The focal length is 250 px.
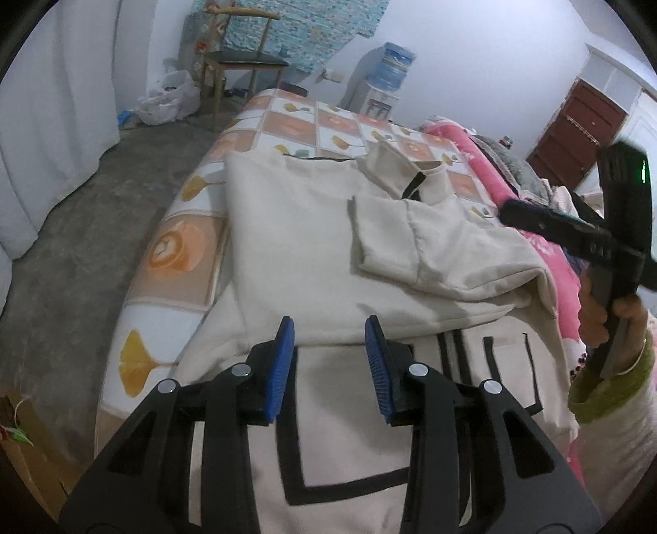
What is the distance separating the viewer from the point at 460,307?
9.56 inches

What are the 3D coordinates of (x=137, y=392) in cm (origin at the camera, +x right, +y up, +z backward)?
(-13.6, -9.1, -12.0)

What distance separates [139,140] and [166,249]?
1286 millimetres

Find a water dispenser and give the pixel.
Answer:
(386, 82)

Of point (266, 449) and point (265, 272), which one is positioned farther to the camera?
point (265, 272)

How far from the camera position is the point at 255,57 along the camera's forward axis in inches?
40.26

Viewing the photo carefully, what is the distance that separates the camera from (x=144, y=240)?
2.216 feet

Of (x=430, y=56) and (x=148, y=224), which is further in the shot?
(x=430, y=56)

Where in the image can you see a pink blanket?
(563,284)

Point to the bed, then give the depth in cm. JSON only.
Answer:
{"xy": [173, 247], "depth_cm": 19.5}

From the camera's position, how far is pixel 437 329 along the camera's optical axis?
22.9 cm

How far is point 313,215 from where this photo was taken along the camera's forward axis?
0.248m

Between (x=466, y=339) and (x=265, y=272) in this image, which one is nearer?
(x=265, y=272)

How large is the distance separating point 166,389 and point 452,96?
2.385 metres

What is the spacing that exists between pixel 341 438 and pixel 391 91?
2.050 meters

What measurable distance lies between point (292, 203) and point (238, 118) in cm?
26.3

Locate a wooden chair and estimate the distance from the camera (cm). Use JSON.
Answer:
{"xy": [242, 62], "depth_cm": 91.5}

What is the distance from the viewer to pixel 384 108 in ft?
5.433

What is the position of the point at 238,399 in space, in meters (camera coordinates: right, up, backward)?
(-0.027, -0.040, -0.063)

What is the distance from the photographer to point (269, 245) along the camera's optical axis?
0.205 meters

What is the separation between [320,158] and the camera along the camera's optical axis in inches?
13.57

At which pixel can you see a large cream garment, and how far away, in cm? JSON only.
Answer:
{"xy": [312, 247], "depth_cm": 22.1}
